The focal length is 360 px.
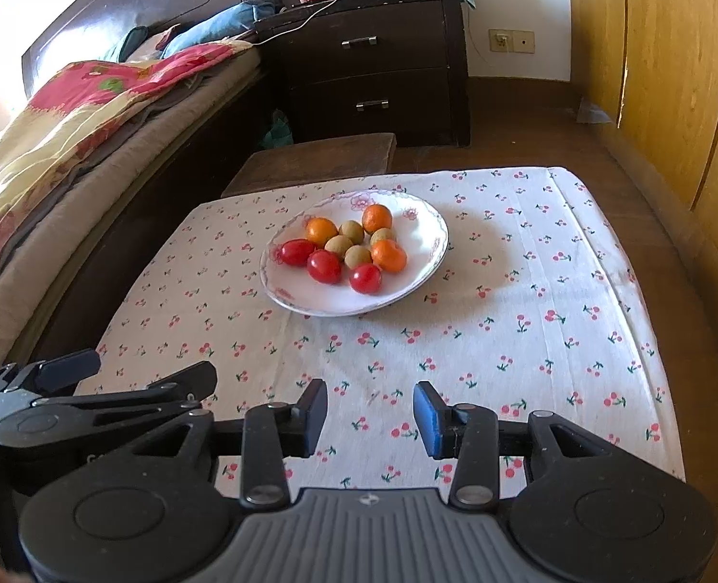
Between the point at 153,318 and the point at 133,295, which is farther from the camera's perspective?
the point at 133,295

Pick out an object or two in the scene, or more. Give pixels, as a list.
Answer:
- white flowered plate (313, 301)

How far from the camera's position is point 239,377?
0.979 ft

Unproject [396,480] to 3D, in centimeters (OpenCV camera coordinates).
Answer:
(2.5, 12.6, 21.5)

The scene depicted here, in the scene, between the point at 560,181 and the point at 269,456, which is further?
the point at 560,181

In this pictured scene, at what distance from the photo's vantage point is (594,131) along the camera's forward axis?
943 mm

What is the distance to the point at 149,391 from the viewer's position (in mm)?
128

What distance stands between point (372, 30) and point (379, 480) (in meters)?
0.978

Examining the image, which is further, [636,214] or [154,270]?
[636,214]

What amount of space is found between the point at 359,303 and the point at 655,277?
673mm

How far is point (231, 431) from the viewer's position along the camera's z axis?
3.29 inches

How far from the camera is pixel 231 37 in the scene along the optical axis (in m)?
0.793

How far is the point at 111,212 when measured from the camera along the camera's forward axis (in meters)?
0.445

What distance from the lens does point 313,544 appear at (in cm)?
4.4

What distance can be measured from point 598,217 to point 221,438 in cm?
41.4

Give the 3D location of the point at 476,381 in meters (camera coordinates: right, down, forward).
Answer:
(0.088, 0.067, 0.251)

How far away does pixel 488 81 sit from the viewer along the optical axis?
1112mm

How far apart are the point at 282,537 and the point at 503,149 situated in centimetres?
111.7
